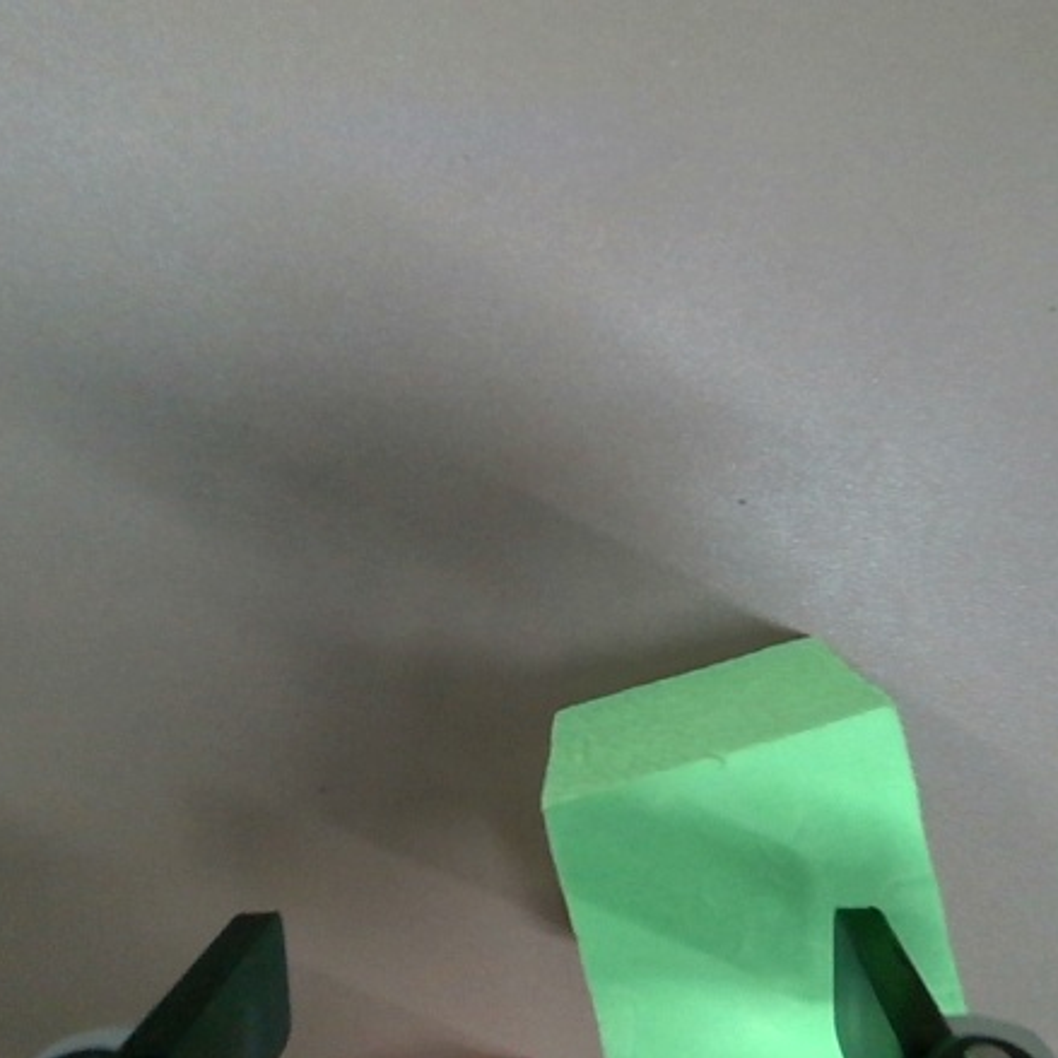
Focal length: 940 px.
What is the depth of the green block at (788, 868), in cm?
14.9
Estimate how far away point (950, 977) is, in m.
0.148
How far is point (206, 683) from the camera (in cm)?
20.4
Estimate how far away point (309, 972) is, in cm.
21.1
